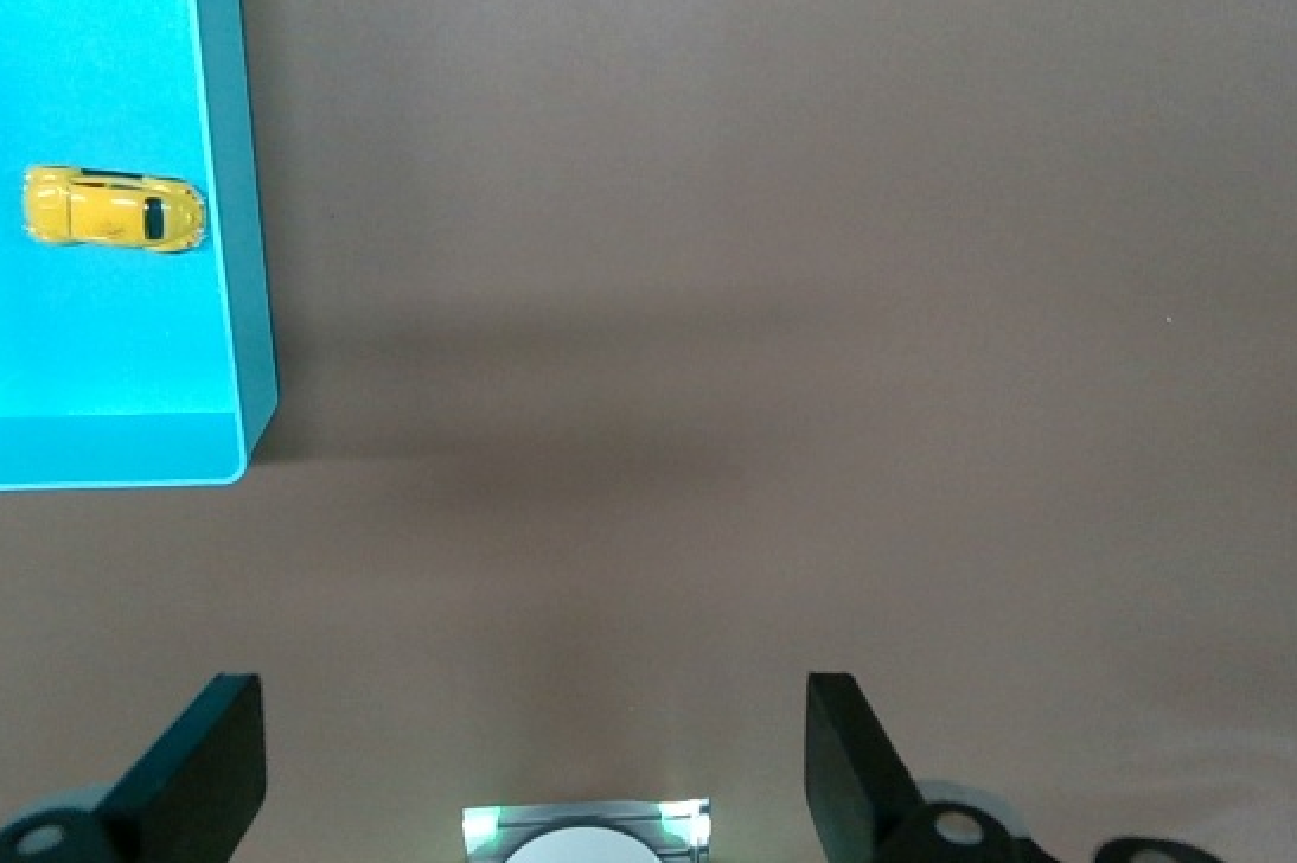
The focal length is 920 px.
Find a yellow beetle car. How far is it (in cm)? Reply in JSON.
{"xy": [114, 209], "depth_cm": 55.6}
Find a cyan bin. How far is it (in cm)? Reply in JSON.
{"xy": [228, 190], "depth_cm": 51.7}
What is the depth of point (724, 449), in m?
0.652
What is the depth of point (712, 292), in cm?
62.3
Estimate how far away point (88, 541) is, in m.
0.646
